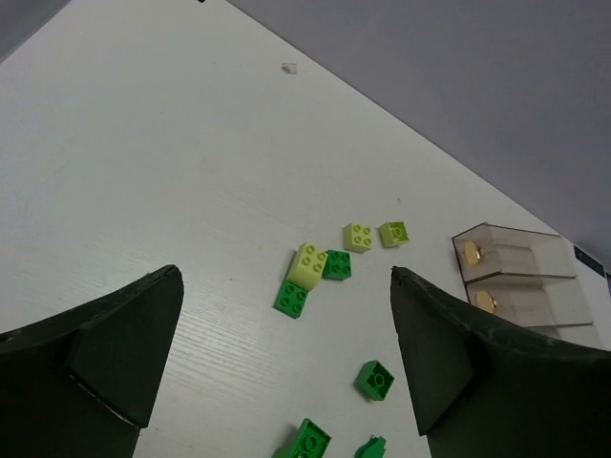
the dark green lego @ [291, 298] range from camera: 426 mm
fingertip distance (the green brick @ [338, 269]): 315 mm
